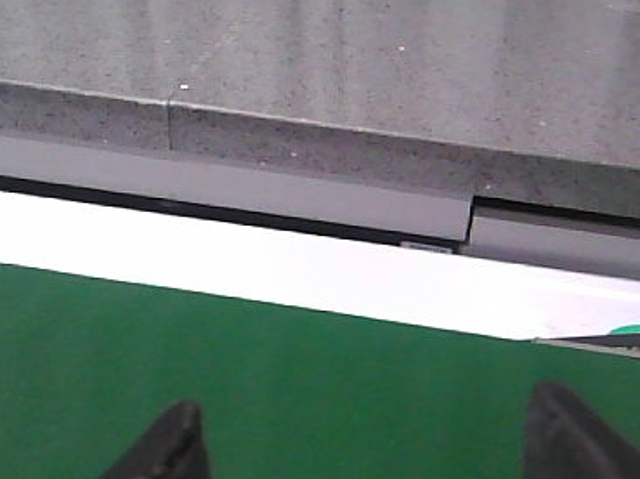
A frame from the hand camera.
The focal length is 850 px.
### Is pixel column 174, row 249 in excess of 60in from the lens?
nope

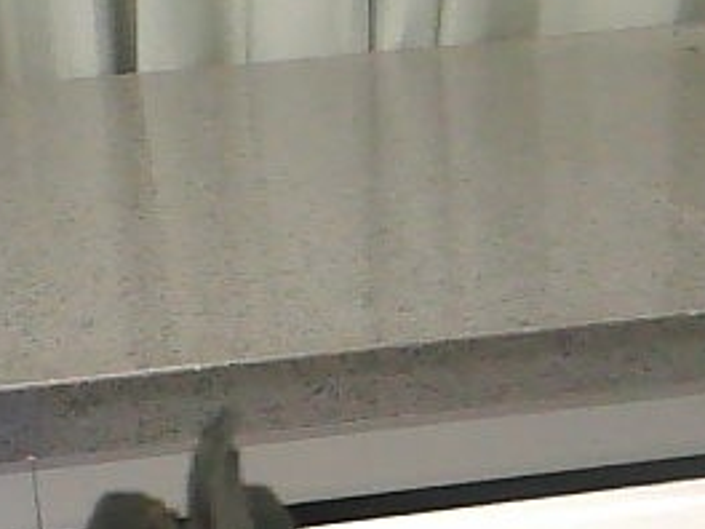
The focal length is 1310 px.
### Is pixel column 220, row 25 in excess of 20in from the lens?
yep

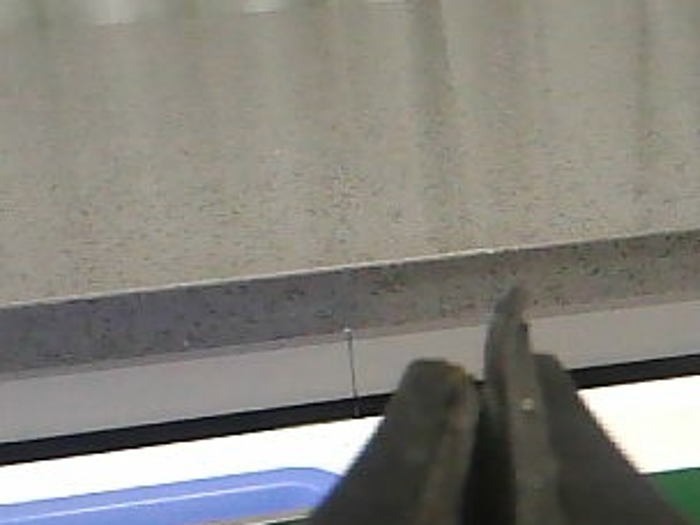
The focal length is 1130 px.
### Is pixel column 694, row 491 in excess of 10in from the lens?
yep

